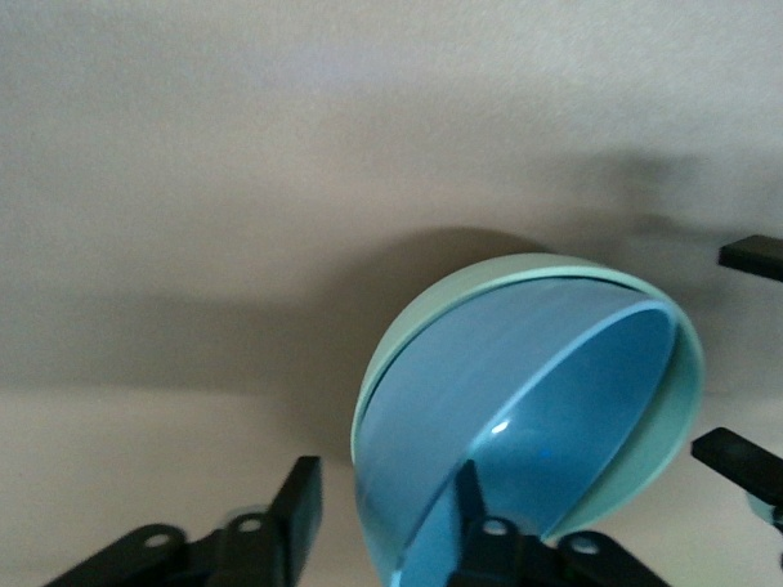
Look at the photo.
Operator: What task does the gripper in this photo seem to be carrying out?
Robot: It seems to be stacking or separating nested bowls.
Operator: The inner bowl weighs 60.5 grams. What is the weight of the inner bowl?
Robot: The inner bowl weighs 60.5 grams.
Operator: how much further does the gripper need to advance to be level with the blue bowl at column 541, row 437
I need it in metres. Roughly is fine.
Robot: 0.07 m
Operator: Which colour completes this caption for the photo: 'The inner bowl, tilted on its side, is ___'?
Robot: Blue
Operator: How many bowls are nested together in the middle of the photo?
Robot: Two bowls
